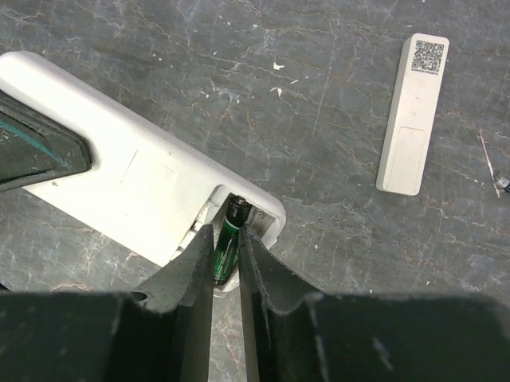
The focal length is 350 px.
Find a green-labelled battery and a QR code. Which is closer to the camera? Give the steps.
Green-labelled battery: pixel (237, 212), depth ≈ 14.1 cm
QR code: pixel (429, 51), depth ≈ 31.5 cm
Compare the depths: 14.1 < 31.5
Answer: green-labelled battery
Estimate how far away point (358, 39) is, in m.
0.338
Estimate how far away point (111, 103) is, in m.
0.139
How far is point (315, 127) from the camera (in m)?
0.343
